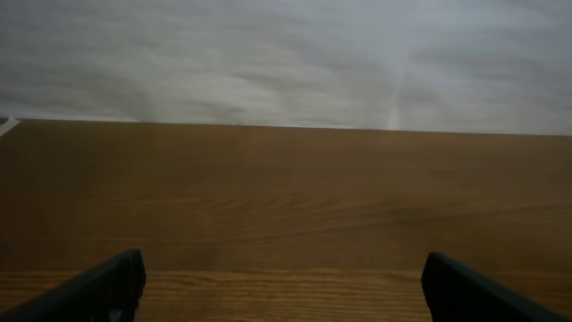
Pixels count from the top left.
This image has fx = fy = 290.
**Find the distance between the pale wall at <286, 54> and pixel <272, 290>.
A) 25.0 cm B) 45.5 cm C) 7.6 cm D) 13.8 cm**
B

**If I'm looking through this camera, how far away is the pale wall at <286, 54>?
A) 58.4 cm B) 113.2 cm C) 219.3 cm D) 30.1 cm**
A

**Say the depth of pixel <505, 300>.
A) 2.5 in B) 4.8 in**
A

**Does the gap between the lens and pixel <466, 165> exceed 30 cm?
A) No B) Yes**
B

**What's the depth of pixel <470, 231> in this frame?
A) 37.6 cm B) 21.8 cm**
A

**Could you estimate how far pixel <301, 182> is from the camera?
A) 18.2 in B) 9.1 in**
A

